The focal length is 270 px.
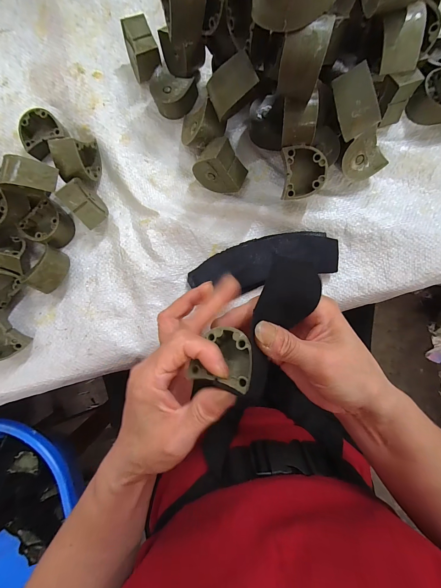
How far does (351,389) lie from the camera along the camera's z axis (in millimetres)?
174

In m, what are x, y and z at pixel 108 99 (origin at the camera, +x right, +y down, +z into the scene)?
(-0.125, -0.217, 0.297)

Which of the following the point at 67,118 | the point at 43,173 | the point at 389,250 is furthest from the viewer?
the point at 67,118

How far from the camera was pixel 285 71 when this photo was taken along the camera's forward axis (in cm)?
18.0

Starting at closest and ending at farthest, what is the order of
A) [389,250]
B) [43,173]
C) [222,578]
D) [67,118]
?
[222,578] → [43,173] → [389,250] → [67,118]

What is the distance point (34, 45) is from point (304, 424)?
56.3 cm

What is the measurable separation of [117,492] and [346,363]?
189 mm

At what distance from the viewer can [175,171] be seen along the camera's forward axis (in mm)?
298

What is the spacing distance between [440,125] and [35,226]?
0.452 meters

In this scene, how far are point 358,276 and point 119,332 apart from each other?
0.261 meters

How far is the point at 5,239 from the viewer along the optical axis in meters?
0.284

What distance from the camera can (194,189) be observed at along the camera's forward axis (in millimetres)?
293

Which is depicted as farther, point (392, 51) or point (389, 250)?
point (389, 250)

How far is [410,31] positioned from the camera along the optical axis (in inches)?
7.62

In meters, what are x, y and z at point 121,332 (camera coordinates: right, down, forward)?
(-0.106, 0.042, 0.285)

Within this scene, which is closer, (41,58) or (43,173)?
(43,173)

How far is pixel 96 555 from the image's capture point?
205 millimetres

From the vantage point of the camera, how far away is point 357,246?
0.278m

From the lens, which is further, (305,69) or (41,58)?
(41,58)

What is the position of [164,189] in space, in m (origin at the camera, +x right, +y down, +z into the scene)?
(-0.062, -0.116, 0.293)

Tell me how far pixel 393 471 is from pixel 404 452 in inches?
1.09

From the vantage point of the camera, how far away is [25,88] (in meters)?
0.319

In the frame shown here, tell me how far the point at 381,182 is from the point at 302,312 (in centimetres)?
20.4
